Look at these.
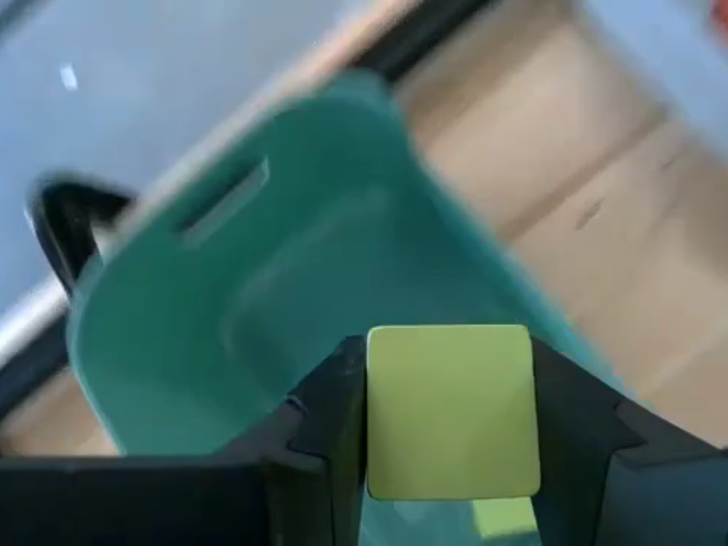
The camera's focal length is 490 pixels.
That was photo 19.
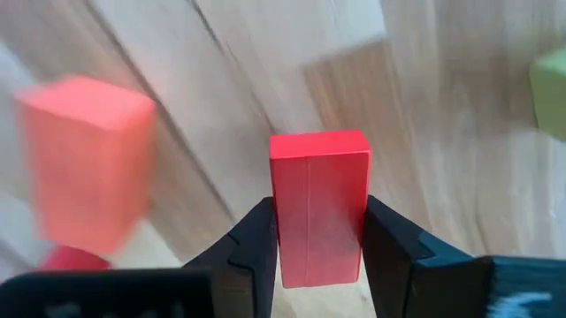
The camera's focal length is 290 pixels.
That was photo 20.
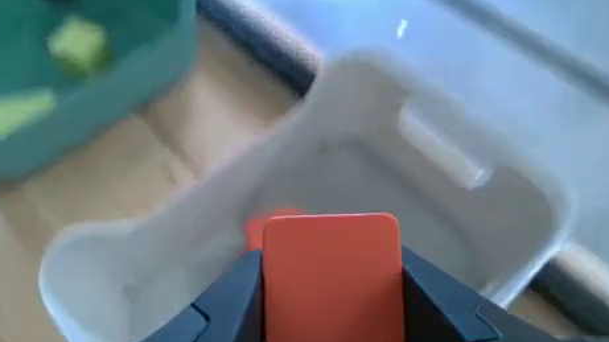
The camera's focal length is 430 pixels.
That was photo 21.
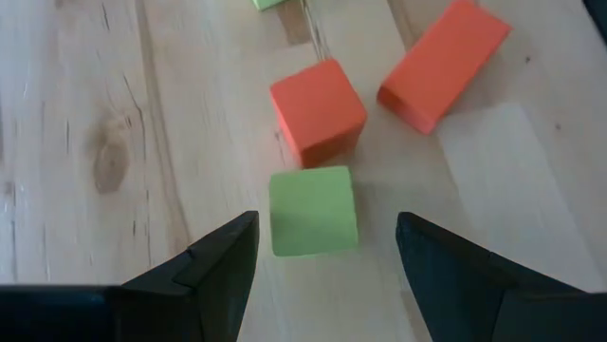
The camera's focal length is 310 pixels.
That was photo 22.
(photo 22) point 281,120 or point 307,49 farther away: point 307,49
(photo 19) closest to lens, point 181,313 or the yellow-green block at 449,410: the yellow-green block at 449,410
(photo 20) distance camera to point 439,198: 13.2cm
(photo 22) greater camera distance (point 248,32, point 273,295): point 248,32
